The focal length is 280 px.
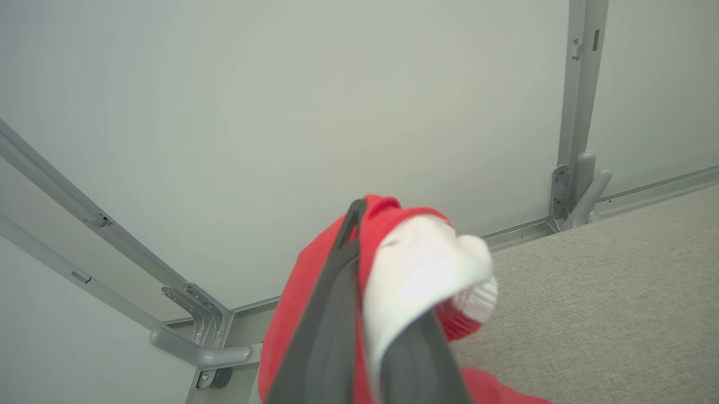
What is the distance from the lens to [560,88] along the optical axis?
0.461 m

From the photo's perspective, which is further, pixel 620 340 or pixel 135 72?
pixel 135 72

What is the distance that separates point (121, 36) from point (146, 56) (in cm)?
3.7

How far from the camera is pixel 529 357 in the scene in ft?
0.797

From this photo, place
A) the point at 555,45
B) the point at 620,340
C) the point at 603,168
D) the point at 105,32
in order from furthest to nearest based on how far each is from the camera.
1. the point at 603,168
2. the point at 555,45
3. the point at 105,32
4. the point at 620,340

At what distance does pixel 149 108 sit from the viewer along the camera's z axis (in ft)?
1.267

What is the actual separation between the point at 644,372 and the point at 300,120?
47.3 centimetres

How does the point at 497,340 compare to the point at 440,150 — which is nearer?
the point at 497,340

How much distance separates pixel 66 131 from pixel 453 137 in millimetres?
622

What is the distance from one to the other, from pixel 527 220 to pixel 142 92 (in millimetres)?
769

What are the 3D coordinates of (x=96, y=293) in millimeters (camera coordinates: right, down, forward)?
(-482, 182, 477)

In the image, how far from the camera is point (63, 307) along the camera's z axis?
42.0 cm

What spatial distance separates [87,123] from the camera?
38.9cm

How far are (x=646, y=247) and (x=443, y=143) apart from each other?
0.309 m

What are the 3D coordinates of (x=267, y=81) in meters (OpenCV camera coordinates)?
(-0.131, -0.160, 0.387)

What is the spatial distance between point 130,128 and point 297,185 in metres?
0.266

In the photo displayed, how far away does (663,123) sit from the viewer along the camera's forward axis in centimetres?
51.0

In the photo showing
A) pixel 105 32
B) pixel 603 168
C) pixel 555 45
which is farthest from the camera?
pixel 603 168

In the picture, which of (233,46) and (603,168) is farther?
(603,168)

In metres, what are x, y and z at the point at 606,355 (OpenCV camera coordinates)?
(0.209, 0.138, 0.222)

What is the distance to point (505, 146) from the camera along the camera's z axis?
1.688 feet

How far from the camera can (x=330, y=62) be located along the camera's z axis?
0.384 metres

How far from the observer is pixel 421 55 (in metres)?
0.397
